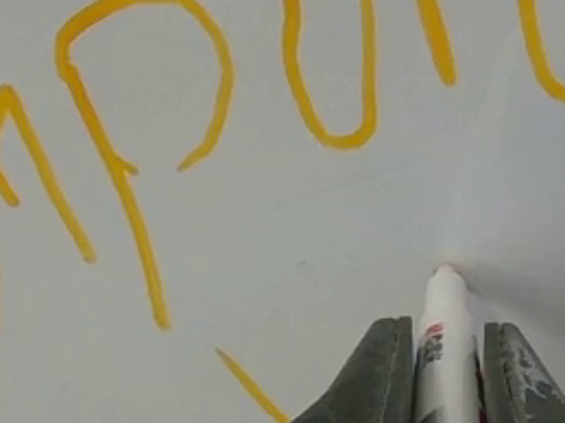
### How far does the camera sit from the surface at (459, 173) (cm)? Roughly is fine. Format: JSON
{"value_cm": 19}

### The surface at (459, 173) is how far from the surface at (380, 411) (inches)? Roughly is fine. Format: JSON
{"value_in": 4}

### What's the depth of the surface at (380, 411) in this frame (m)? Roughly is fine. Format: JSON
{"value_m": 0.10}

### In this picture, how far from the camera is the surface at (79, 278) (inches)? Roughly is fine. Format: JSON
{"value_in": 9}

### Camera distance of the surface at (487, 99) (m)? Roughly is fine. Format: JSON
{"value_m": 0.18}

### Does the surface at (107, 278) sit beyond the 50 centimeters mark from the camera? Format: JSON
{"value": false}

